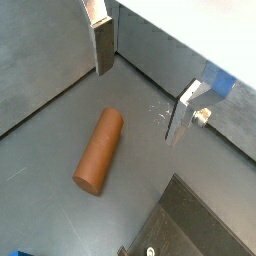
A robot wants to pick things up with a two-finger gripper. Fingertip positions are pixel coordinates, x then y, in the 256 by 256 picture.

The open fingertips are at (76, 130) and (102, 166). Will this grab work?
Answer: No

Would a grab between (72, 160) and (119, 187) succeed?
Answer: Yes

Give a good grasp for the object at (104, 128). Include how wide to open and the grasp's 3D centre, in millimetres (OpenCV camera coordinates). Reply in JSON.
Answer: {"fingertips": [[86, 134], [120, 178]], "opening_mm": 86, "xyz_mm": [-37, 31, 253]}

